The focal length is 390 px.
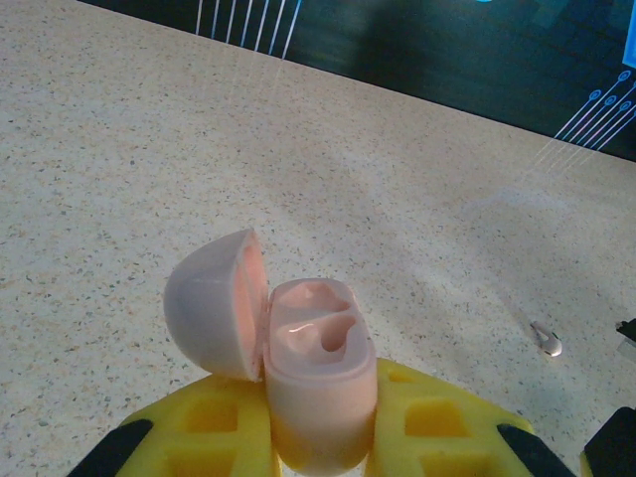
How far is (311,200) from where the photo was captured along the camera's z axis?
36.1 cm

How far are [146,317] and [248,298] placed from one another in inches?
7.78

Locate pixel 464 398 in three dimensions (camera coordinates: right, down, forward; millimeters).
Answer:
(25, 28, 67)

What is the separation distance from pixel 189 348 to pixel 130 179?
278 mm

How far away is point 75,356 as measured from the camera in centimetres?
21.5

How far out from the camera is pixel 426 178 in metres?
0.45

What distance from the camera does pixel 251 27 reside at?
482mm

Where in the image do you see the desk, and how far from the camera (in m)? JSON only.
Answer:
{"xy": [149, 149], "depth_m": 0.331}

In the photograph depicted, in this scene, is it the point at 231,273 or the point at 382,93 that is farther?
the point at 382,93

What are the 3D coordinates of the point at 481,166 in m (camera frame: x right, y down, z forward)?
(0.220, -0.096, 0.518)

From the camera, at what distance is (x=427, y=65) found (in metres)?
0.55

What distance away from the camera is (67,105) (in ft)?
1.08

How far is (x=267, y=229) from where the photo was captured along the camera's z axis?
1.052ft

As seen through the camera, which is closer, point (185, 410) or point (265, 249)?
point (185, 410)

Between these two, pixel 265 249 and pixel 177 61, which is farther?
pixel 177 61

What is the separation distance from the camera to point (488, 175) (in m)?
0.51

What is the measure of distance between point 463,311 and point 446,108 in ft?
1.23

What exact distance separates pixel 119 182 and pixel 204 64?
0.21 m
